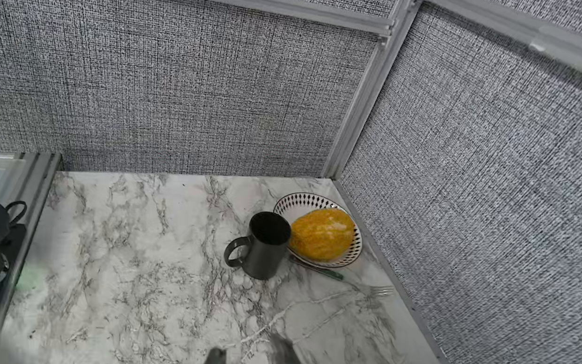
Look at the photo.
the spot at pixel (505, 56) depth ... 58.3 cm
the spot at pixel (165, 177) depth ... 73.6 cm
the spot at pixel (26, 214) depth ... 53.5 cm
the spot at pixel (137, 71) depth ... 63.7 cm
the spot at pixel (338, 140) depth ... 92.6 cm
